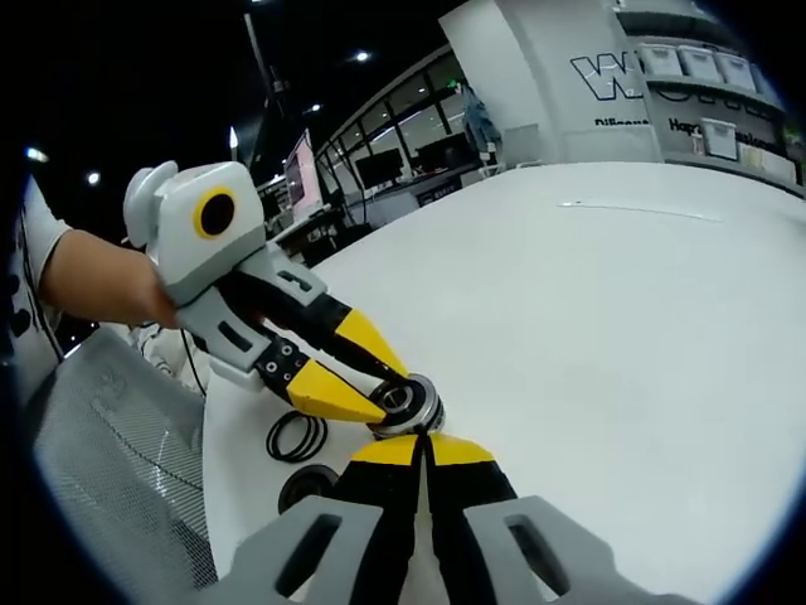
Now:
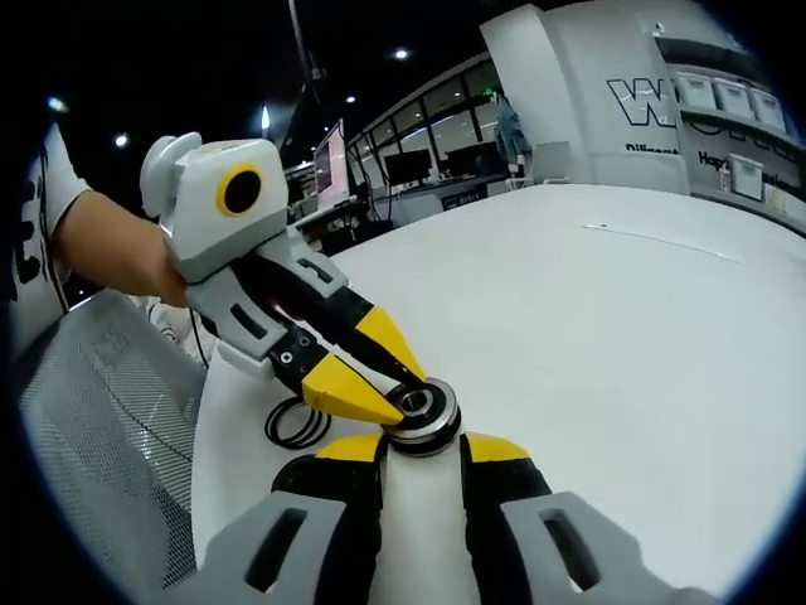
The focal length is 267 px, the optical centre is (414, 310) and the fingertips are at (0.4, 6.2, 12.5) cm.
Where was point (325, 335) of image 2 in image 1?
[311, 343]
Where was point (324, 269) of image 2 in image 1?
[303, 278]
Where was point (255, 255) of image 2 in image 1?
[237, 272]
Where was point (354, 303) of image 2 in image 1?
[333, 308]
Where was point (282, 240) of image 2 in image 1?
[262, 255]
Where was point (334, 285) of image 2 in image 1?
[313, 293]
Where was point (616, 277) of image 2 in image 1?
[594, 253]
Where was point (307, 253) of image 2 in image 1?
[287, 265]
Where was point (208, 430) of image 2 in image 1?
[215, 453]
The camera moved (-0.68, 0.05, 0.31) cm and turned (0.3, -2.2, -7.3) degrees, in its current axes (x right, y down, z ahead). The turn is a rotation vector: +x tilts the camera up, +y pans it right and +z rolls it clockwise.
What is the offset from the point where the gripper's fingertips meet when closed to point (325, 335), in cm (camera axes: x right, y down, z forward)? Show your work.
Same point in image 1: (311, 343)
Lens distortion: small
Without the rotation = (311, 343) rotated by (-0.3, 2.2, 7.3) degrees = (319, 331)
Shift in x = 319 - 325 = -6 px, too small to triangulate
Depth by eye ≈ 15.6 cm
Right of the camera ≈ -5.4 cm
Down from the camera ≈ 1.6 cm
From the fingertips = (right, down, depth) - fingertips = (-5.4, 1.6, 15.6) - (0.4, 6.2, 12.5) = (-5.8, -4.6, 3.1) cm
Is that point where the fingertips would close? no
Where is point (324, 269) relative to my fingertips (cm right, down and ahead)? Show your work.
Same point in image 1: (303, 278)
Lens distortion: small
Without the rotation = (303, 278) rotated by (-0.3, 2.2, 7.3) degrees = (320, 267)
Shift in x = 320 - 324 = -4 px, too small to triangulate
Depth by eye ≈ 15.5 cm
Right of the camera ≈ -5.5 cm
Down from the camera ≈ -2.5 cm
From the fingertips = (right, down, depth) - fingertips = (-5.5, -2.5, 15.5) - (0.4, 6.2, 12.5) = (-5.9, -8.7, 3.0) cm
Is that point where the fingertips would close? no
